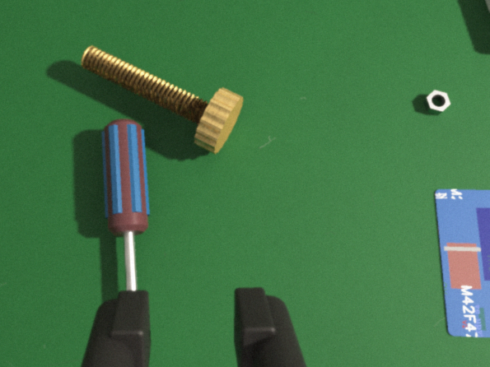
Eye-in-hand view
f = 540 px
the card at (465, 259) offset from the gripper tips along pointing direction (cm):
16.8
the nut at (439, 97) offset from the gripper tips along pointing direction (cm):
22.4
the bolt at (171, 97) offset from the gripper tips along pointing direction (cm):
21.2
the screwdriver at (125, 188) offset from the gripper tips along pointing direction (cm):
18.1
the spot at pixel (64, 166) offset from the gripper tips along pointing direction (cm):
21.5
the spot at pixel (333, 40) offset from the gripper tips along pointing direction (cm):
25.5
